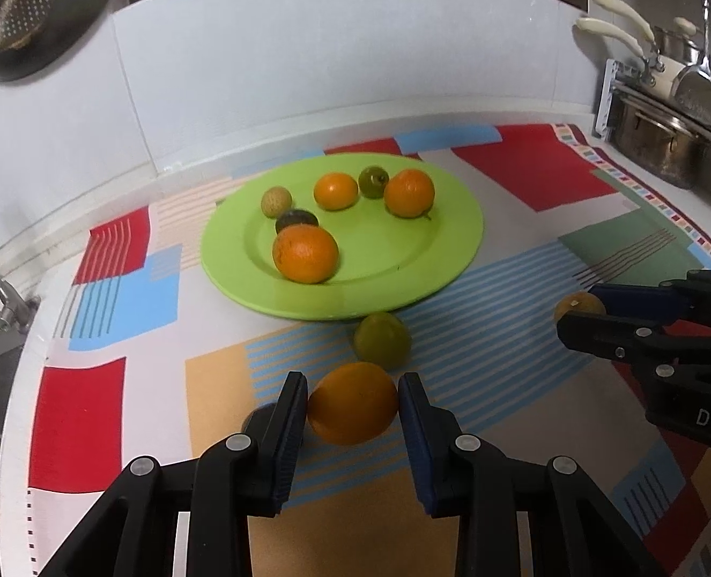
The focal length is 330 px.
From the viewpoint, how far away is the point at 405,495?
0.395 ft

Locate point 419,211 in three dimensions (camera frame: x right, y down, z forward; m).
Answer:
(0.048, -0.058, 0.242)

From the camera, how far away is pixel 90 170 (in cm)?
26.2

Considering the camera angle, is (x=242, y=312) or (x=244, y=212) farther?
(x=244, y=212)

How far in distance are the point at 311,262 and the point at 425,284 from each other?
0.219 ft

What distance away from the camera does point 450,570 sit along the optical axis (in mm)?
93

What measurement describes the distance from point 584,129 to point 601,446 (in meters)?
0.571

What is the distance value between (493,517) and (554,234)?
0.254m

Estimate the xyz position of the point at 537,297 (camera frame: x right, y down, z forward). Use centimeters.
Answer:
(12.0, 0.5, 19.4)

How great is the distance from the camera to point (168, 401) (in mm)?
159

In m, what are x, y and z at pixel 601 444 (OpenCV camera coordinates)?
(0.127, 0.079, 0.120)

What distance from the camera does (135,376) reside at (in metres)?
0.171

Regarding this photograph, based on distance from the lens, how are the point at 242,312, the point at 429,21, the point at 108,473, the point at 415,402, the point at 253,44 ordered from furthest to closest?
1. the point at 429,21
2. the point at 253,44
3. the point at 242,312
4. the point at 108,473
5. the point at 415,402

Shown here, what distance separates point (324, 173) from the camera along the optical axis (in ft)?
1.005

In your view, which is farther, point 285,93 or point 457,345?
point 285,93

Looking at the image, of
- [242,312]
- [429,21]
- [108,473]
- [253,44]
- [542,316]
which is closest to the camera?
[108,473]

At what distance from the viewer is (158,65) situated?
0.227m

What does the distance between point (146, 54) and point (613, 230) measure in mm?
487

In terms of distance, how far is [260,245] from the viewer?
0.242 m

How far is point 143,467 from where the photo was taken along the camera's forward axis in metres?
0.059

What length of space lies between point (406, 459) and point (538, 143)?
43.8cm

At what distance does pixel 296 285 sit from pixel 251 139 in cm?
21.7

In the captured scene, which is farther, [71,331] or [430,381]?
[71,331]
